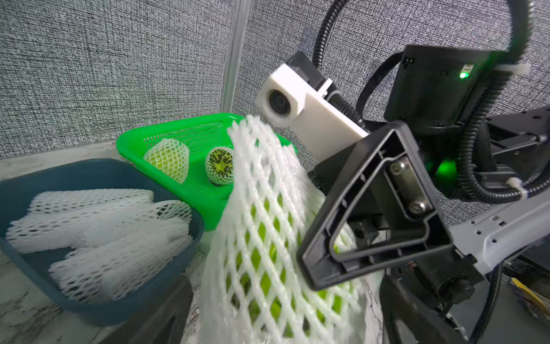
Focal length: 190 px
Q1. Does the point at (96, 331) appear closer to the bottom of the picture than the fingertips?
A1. yes

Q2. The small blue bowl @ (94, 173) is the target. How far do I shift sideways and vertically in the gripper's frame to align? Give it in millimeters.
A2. 314 left and 55 down

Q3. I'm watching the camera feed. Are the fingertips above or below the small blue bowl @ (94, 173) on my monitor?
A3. below

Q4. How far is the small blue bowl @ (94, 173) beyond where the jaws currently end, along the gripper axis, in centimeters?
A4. 22.7

